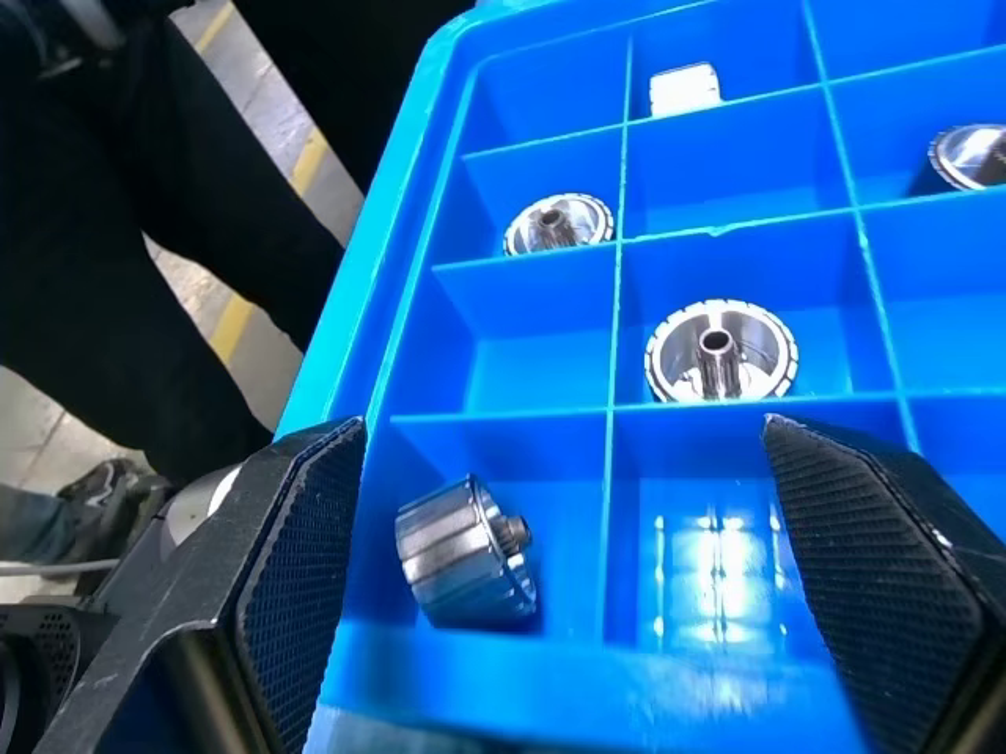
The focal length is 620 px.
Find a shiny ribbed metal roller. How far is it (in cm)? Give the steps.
Position in the image: (469, 580)
Endpoints: (438, 490), (500, 624)
Size in the image = sqrt((500 - 438)^2 + (624 - 490)^2) = 148 px
True size: about 3.0 cm
Depth = focal length * true size / size in the image = 620 * 3.0 / 148 = 12.6 cm
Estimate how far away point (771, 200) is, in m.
0.173
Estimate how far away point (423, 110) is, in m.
0.192
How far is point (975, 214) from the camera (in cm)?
12.6
